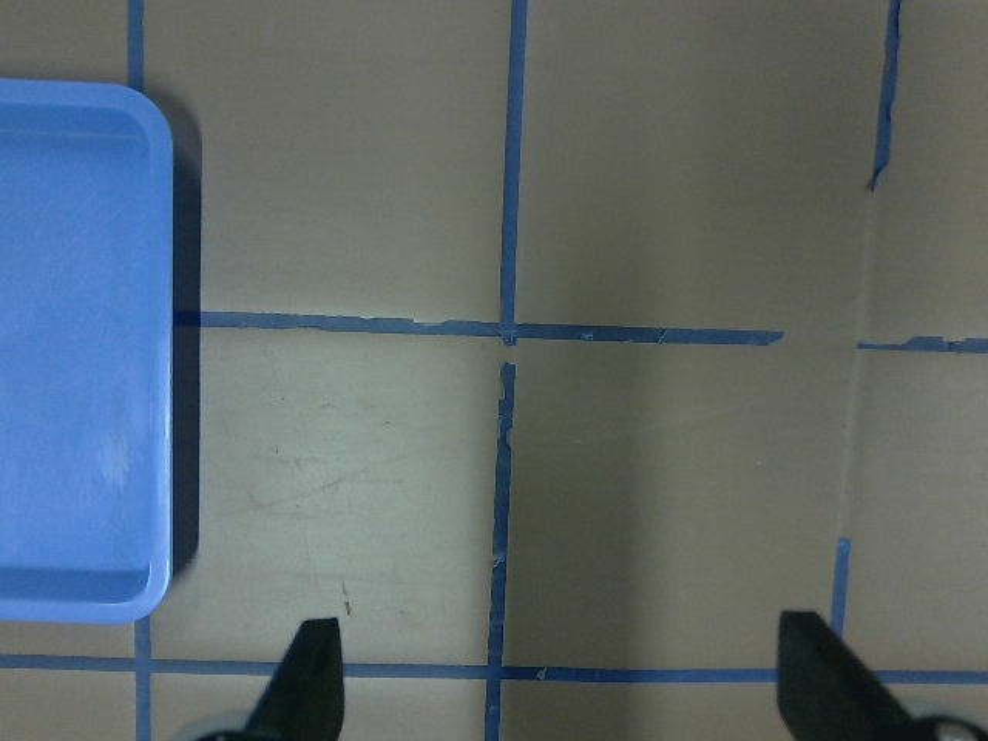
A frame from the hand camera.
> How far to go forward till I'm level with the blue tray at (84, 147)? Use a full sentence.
The approach depth from the fingertips to the blue tray at (84, 147) is about 30.8 cm.
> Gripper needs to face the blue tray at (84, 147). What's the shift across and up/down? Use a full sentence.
To face the blue tray at (84, 147) head-on, the hand should translate 27.5 cm left and 16.6 cm up.
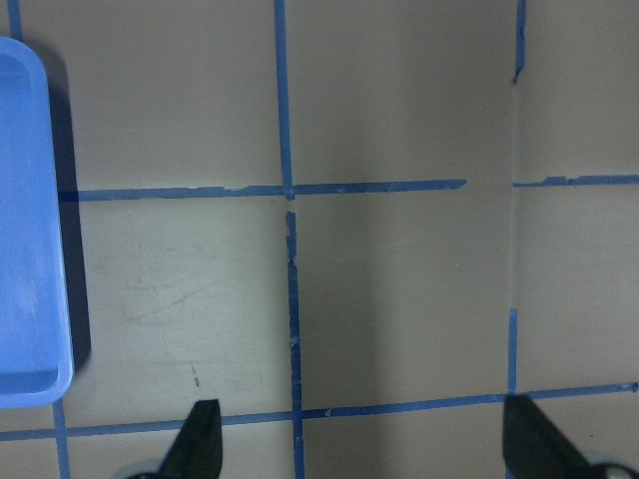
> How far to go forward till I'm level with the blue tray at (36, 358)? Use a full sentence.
The approach depth from the fingertips to the blue tray at (36, 358) is about 28.2 cm.
